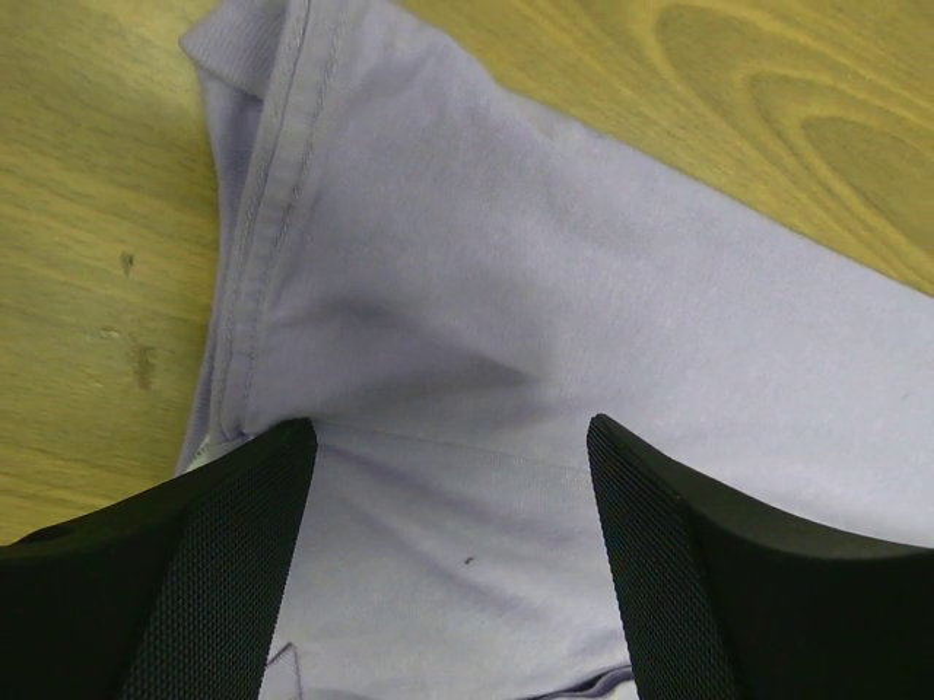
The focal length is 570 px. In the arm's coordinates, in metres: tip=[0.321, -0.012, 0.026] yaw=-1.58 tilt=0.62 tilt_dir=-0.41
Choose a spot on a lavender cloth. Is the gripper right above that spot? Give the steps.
Lavender cloth: pixel (458, 276)
Going straight down, the gripper lands at: (435, 397)
Error right in the image: about 0.008 m
Error up in the image: about 0.035 m
Image right, in the arm's axes = (cos(yaw), sin(yaw)) = (cos(-1.58), sin(-1.58)) = (-0.009, -1.000)
Image up, in the arm's axes = (-sin(yaw), cos(yaw)) = (1.000, -0.009)
Move = error right * image right + error up * image up = 0.008 * (-0.009, -1.000) + 0.035 * (1.000, -0.009) = (0.035, -0.008) m
Goal = tip + move = (0.321, -0.012) + (0.035, -0.008) = (0.356, -0.020) m
Length of the move = sqrt(0.035^2 + (-0.008)^2) = 0.036 m
Lined up (within 0.02 m)? 0.036 >= 0.02, so no
